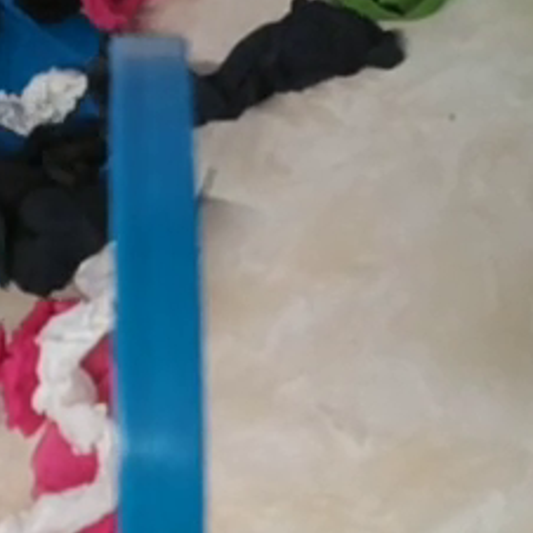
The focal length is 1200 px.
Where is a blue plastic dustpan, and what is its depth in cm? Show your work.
Position in the image: (159, 333)
Edges: (117, 369), (202, 366)
Span in pixels = sqrt((202 - 117)^2 + (369 - 366)^2) = 85 px
Real span ≈ 1.0 cm
Distance = focal length * real span / span in pixels = 1200 * 1.0 / 85 = 14.1 cm
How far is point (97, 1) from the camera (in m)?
0.432
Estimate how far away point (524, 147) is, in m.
0.356
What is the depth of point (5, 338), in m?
0.397
